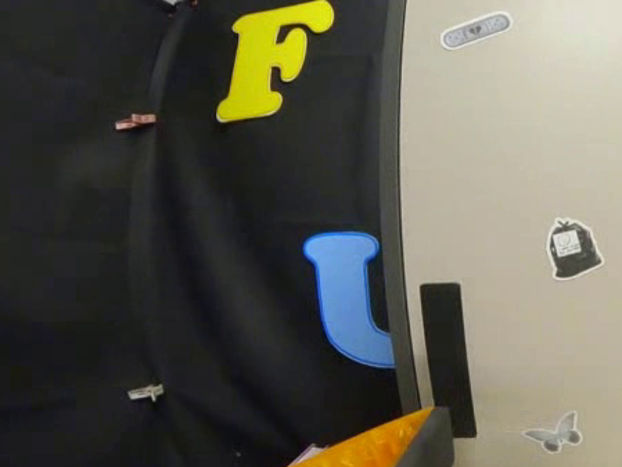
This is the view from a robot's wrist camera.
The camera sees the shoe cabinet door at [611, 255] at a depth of 26.8 cm.
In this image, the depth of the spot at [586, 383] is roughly 27.9 cm.
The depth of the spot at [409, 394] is 34.5 cm.
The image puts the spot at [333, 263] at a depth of 89.4 cm.
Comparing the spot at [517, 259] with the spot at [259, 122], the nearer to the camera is the spot at [517, 259].
